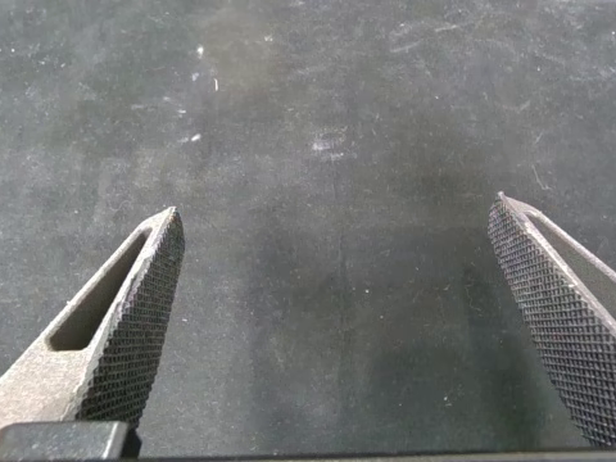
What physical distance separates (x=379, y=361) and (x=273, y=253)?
7.0cm

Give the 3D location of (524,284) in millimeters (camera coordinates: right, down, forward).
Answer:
(56, 14, 108)

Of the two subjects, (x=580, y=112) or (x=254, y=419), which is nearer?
(x=254, y=419)

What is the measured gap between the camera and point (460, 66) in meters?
0.238

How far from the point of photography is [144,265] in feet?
0.319

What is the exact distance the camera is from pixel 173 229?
0.383 ft

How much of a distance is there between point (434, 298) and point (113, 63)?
0.225 meters

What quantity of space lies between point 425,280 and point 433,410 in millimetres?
57

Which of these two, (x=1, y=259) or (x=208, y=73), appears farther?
(x=208, y=73)

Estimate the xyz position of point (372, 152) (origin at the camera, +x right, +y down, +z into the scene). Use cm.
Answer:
(3.4, -4.2, 22.1)

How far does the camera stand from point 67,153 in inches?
8.86

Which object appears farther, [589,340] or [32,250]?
[32,250]

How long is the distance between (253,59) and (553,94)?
171mm

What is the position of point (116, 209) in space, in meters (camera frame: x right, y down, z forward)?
(-0.099, -0.011, 0.213)

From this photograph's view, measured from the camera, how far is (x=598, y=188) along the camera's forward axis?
21.0 centimetres

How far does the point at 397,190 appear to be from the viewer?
0.213 m

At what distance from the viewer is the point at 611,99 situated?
22.8cm

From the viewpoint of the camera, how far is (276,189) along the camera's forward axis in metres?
0.215

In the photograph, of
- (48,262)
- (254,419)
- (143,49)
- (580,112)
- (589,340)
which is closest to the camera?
(589,340)

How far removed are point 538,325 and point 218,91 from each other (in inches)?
7.89

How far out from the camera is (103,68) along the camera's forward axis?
244mm

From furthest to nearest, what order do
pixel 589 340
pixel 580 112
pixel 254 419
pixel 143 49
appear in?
pixel 143 49
pixel 580 112
pixel 254 419
pixel 589 340

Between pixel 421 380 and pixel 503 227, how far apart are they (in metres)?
0.094
